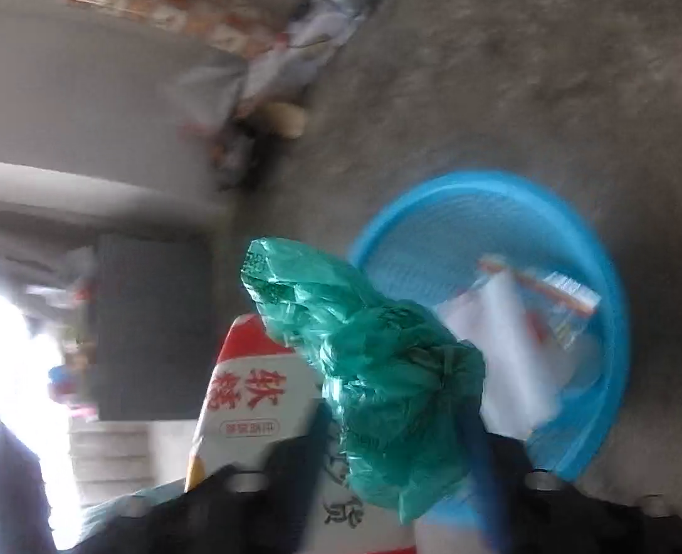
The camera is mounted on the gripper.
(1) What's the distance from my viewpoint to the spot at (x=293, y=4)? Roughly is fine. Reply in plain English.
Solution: 99 cm.
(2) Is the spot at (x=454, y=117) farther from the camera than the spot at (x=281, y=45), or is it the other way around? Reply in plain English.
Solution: The spot at (x=281, y=45) is the farther one.
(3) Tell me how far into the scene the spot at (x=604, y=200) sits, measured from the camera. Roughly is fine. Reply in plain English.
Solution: It's about 37 cm away.
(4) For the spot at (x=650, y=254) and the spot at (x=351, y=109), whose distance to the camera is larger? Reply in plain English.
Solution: The spot at (x=351, y=109), it's more distant.
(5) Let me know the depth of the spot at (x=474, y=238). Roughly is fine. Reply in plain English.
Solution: Estimated at 33 cm.
